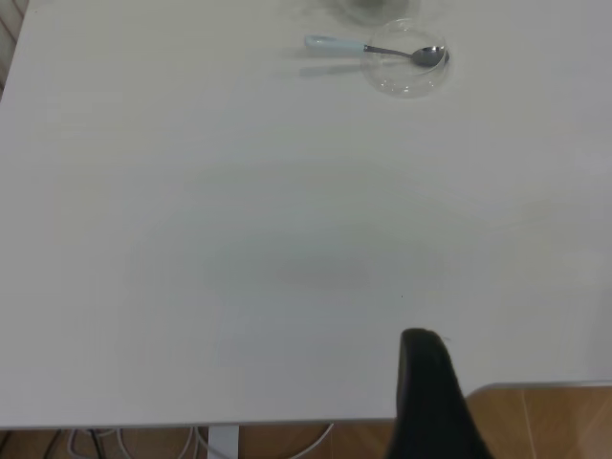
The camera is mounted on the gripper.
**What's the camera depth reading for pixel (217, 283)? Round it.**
~48 centimeters

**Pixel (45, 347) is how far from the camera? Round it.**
~46 centimeters

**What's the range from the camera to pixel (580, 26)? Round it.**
~60 centimeters

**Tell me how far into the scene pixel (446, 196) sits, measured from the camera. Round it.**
~51 centimeters

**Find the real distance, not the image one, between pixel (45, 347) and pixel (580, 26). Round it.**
~58 centimeters

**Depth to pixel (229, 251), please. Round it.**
~49 centimeters

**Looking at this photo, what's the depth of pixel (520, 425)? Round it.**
~125 centimeters

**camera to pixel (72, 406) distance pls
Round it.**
~44 centimeters

